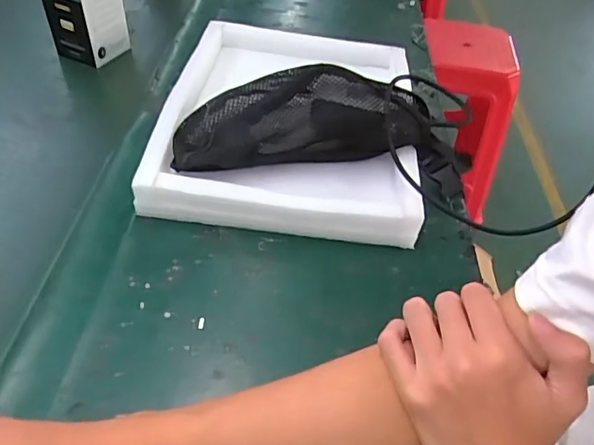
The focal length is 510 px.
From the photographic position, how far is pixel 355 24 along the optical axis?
0.980 meters

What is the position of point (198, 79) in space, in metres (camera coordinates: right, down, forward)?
(-0.156, -0.227, 0.816)

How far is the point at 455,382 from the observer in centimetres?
31.1

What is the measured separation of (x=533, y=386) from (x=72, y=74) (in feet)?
2.445

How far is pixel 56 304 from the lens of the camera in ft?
1.468

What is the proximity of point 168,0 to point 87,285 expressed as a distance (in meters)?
0.749

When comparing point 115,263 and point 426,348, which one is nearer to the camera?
point 426,348

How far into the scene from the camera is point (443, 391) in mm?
315

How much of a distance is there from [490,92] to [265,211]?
3.477ft

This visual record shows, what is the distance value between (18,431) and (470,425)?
273 mm

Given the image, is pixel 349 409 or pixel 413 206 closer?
pixel 349 409

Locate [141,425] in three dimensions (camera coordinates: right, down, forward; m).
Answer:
(-0.101, 0.132, 0.335)

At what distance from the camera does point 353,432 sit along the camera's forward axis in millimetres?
341

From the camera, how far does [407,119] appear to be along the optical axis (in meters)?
0.547

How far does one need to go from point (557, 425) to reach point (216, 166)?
0.386 meters

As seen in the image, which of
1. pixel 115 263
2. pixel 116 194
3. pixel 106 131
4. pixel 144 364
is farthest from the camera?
pixel 106 131

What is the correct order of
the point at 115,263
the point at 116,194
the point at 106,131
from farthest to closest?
the point at 106,131
the point at 116,194
the point at 115,263

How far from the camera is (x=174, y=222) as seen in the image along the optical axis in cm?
53.0

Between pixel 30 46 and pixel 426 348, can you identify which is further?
pixel 30 46

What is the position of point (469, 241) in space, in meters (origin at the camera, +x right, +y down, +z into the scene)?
(0.185, 0.021, 0.545)

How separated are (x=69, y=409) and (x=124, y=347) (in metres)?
0.061

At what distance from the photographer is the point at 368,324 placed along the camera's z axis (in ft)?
1.495

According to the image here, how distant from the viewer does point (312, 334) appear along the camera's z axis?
0.447 m
